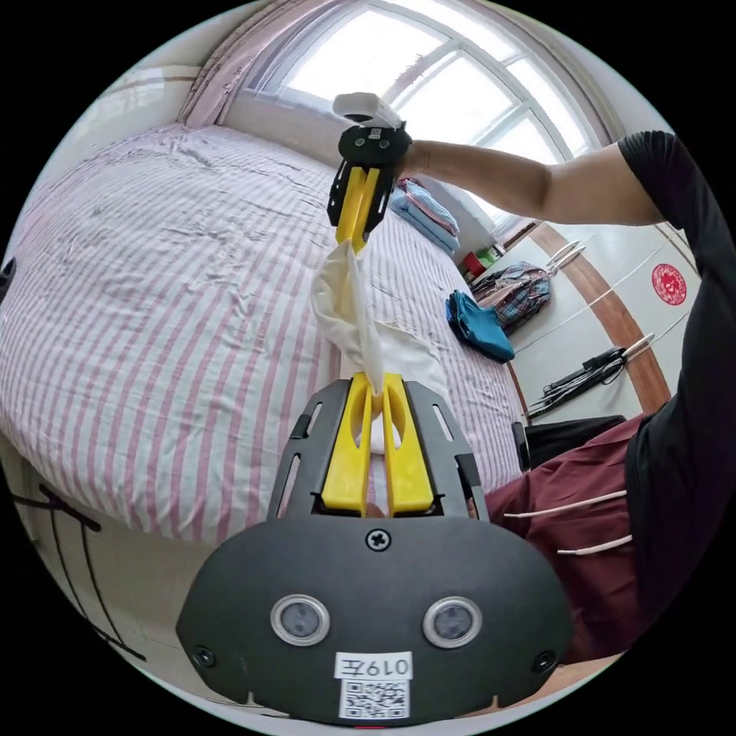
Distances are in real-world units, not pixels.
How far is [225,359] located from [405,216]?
1218 mm

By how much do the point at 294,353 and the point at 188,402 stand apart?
0.16m

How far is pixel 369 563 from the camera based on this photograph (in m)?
0.04

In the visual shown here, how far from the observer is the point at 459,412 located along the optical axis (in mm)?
467

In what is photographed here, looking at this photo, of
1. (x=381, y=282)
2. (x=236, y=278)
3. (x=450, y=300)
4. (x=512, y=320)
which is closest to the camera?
(x=236, y=278)

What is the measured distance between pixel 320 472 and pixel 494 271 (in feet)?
6.24

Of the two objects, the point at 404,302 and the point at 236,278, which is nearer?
the point at 236,278

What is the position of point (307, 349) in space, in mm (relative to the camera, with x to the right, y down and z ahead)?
(-99, -34, 321)

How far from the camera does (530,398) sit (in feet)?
3.54

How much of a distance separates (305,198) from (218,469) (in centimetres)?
78.9

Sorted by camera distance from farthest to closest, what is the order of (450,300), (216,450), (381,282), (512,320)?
(512,320) → (450,300) → (381,282) → (216,450)

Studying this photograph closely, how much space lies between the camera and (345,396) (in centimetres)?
10.1

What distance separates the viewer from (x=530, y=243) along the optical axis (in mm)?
1192

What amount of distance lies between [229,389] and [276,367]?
71 mm

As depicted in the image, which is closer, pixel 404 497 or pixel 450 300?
pixel 404 497

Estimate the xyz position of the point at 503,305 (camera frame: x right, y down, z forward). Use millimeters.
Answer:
(822, -418, 1179)

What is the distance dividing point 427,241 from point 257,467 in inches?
46.52

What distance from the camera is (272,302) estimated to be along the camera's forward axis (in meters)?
0.32

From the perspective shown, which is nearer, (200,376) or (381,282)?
(200,376)

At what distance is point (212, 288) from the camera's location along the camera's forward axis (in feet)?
0.89

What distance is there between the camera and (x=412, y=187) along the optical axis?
1.01 metres

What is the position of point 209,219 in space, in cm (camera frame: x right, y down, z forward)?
(-35.8, -33.4, 31.9)

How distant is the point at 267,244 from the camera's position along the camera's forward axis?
0.38 m
